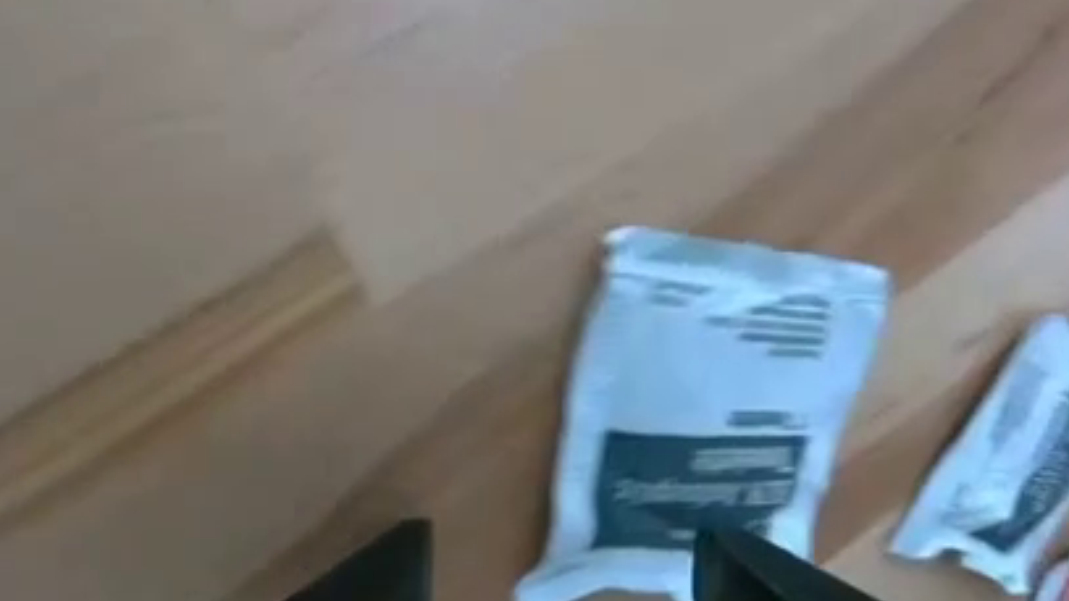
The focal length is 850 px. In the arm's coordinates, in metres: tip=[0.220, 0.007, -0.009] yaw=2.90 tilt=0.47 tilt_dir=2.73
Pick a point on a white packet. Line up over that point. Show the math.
White packet: at (705, 418)
Going straight down, the gripper lands at: (562, 568)
Gap right in the picture ≈ 0.019 m
Gap up in the picture ≈ 0.018 m
Picture right, in the arm's axes = (cos(yaw), sin(yaw)) = (cos(2.90), sin(2.90)) = (-0.971, 0.239)
Picture up, in the arm's axes = (-sin(yaw), cos(yaw)) = (-0.239, -0.971)
Move = gap right × picture right + gap up × picture up = 0.019 × (-0.971, 0.239) + 0.018 × (-0.239, -0.971) = (-0.023, -0.013) m
New position = tip + move = (0.220, 0.007) + (-0.023, -0.013) = (0.197, -0.006) m
Length of the move = √((-0.023)² + (-0.013)²) = 0.026 m
Lined up already (within 0.02 m)? 0.026 ≥ 0.02, so no
